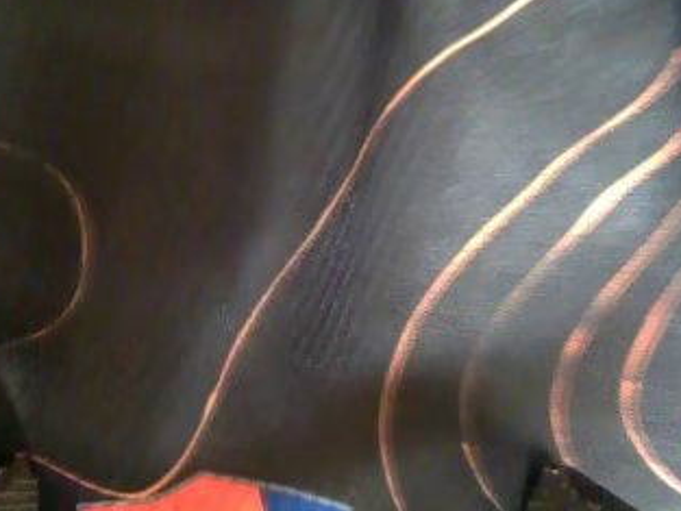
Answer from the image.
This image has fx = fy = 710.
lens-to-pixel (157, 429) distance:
9.3 cm.
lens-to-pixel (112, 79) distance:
8.0 cm.
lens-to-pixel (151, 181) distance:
8.4 cm.
